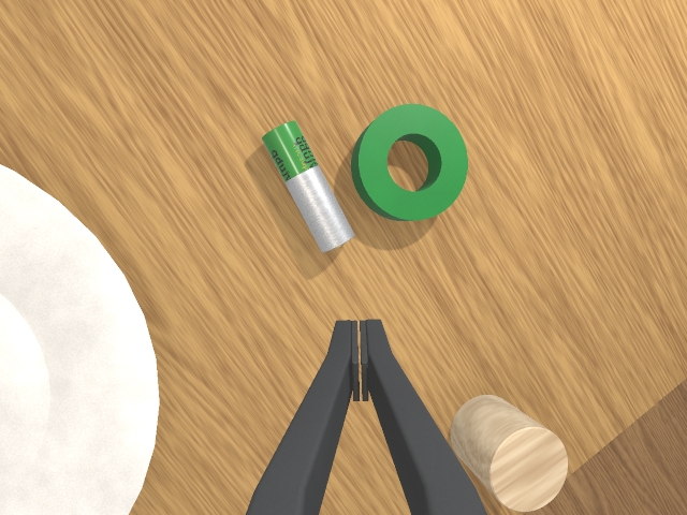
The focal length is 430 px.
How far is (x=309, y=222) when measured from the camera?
0.23 meters

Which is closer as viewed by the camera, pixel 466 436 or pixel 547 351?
pixel 466 436

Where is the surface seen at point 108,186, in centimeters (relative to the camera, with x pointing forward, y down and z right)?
(22.8, -3.8, -12.3)

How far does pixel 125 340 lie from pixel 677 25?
0.40m

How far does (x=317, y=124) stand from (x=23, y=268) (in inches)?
6.62

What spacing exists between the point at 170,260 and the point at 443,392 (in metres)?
0.18

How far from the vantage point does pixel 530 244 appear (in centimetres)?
28.0

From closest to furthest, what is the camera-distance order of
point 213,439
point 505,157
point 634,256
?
1. point 213,439
2. point 505,157
3. point 634,256

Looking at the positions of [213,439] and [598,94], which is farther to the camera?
[598,94]

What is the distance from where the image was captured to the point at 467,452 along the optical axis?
0.831 feet

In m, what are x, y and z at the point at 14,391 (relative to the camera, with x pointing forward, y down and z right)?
(0.221, 0.068, -0.168)

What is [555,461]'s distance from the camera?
23.6cm

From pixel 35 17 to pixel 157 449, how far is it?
23.3 centimetres

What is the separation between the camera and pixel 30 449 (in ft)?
0.74

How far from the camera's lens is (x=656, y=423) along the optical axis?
4.247 ft

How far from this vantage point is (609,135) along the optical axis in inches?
11.29

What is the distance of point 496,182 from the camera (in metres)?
0.27
